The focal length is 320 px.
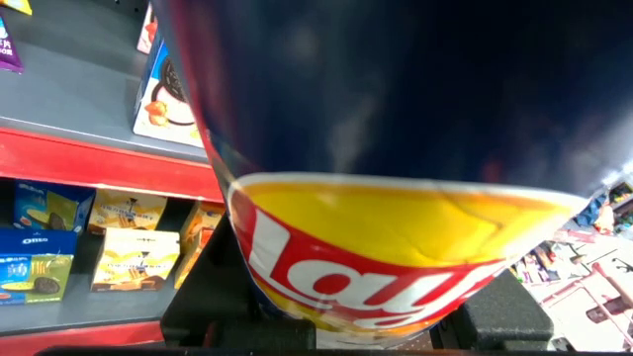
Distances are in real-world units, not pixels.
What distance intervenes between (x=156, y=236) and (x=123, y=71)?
29.5 cm

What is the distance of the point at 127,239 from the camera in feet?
1.713

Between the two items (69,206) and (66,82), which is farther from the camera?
(69,206)

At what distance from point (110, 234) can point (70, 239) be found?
0.169ft

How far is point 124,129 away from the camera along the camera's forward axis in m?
0.322

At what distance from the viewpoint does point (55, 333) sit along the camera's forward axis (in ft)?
1.694

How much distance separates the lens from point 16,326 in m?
0.495

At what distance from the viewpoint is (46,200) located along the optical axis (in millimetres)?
539

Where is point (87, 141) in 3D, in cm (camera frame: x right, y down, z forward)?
(-21.3, -3.2, 30.2)

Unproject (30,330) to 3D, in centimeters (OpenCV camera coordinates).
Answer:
(-44.3, 24.4, 50.1)

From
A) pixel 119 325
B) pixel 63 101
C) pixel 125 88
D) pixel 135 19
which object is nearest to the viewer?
pixel 63 101

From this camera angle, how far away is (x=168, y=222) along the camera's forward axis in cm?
64.9

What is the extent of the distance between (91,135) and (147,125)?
0.162 ft

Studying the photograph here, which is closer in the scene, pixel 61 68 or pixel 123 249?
pixel 61 68

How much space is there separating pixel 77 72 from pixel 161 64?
0.126 meters

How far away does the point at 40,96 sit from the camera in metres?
0.293

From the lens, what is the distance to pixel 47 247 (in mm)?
468

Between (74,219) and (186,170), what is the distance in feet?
1.190

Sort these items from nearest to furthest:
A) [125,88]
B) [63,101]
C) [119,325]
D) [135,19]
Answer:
[63,101]
[125,88]
[135,19]
[119,325]

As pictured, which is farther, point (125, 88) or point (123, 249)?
point (123, 249)

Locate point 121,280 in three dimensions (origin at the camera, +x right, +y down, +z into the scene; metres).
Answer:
(-0.340, 0.185, 0.565)

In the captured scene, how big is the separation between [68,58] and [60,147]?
118 mm

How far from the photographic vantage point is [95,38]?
1.291 feet
